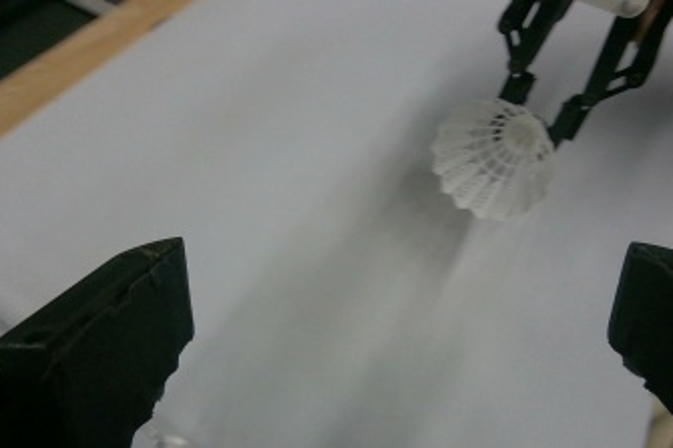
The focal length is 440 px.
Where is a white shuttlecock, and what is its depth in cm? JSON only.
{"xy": [493, 149], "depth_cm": 25.5}
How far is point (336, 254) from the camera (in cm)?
29.6
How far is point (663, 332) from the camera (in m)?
0.078
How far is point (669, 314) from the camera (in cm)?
7.6
